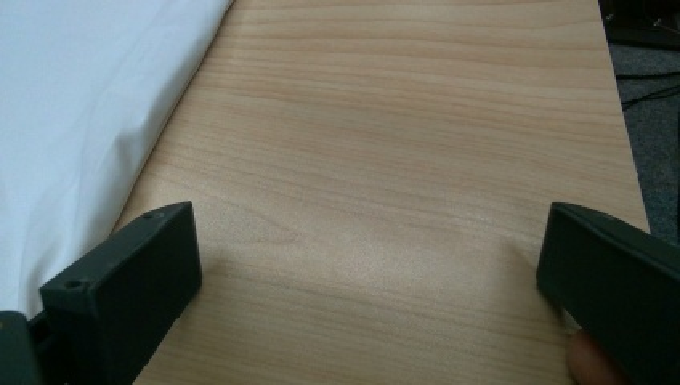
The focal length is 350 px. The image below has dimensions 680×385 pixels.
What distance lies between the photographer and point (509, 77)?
132mm

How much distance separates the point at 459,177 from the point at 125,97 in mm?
121

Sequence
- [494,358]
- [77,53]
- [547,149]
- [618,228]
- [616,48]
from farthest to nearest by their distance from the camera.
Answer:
[616,48]
[77,53]
[547,149]
[494,358]
[618,228]

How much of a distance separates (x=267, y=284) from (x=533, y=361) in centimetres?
7.3

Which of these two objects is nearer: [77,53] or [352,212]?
[352,212]

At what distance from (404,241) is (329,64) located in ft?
0.247

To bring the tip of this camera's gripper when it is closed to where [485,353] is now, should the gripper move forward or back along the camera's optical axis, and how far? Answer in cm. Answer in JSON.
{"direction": "back", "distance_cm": 2.3}

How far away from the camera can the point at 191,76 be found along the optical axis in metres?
0.134

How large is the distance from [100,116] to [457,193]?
0.410 feet

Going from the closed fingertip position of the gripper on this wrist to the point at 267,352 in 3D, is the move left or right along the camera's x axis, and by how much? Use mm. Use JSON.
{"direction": "left", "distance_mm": 28}

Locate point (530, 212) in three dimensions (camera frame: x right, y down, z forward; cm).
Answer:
(5.9, 0.6, 10.7)

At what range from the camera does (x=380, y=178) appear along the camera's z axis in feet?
0.369

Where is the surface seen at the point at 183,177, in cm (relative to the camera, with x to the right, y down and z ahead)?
(-5.1, -0.5, 11.3)

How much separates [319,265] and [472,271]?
0.043 meters

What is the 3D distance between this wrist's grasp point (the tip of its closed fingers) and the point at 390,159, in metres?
0.019

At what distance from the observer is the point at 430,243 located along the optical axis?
103 millimetres

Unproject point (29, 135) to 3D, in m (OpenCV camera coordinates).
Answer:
(-0.107, -0.020, 0.120)

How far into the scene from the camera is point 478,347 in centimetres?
9.0

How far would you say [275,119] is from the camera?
0.124 meters

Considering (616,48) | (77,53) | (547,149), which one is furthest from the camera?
(616,48)

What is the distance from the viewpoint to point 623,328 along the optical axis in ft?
0.206

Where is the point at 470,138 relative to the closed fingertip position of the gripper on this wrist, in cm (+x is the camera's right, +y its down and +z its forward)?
(3.6, -2.5, 0.7)

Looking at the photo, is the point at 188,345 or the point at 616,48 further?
the point at 616,48

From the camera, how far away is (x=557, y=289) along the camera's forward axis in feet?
0.261

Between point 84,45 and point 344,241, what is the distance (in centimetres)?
13.4

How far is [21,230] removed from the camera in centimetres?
10.4

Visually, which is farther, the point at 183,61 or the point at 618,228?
the point at 183,61
